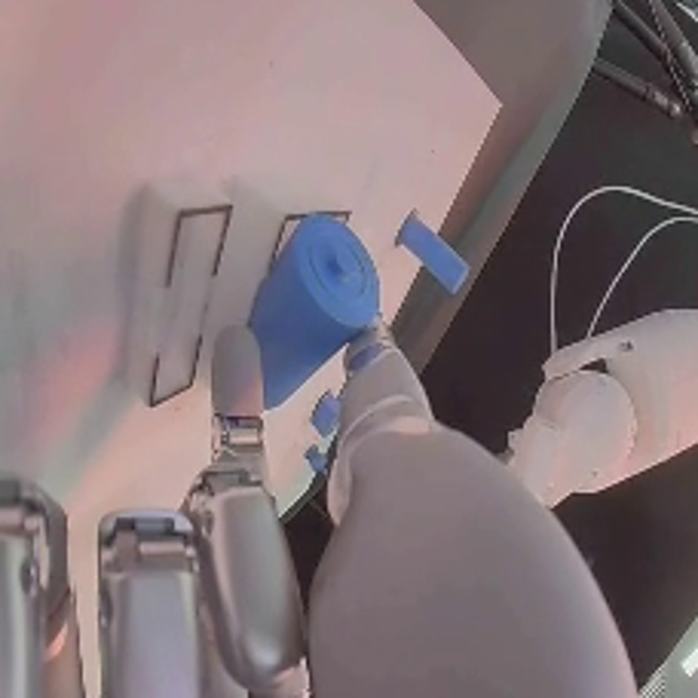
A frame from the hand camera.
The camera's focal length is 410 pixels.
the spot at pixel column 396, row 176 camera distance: 21.4cm
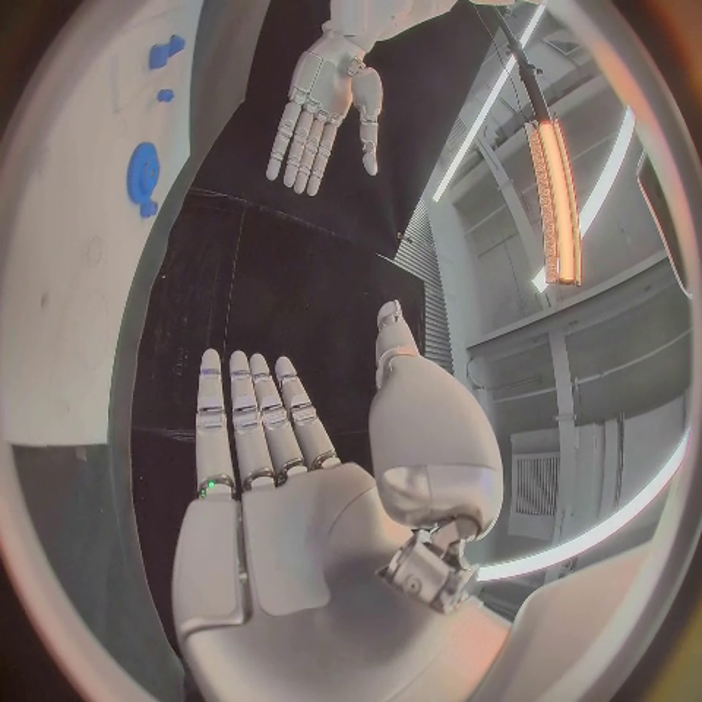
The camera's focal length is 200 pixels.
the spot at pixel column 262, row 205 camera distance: 70.2cm
